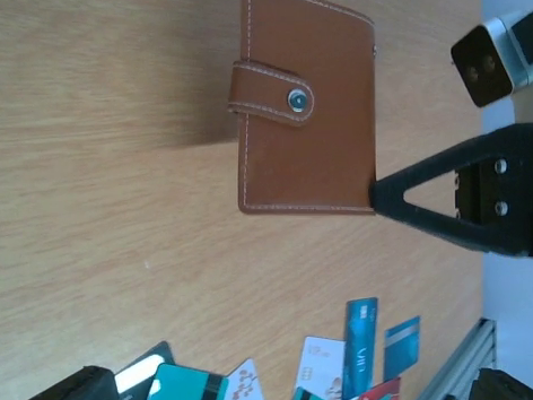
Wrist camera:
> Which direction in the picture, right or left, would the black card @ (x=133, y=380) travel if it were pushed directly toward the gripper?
right
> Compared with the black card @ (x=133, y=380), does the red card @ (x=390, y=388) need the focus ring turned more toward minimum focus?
no
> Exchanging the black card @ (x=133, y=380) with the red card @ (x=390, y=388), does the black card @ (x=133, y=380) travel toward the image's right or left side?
right
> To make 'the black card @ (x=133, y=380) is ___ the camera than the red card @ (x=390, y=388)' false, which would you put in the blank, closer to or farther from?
farther from
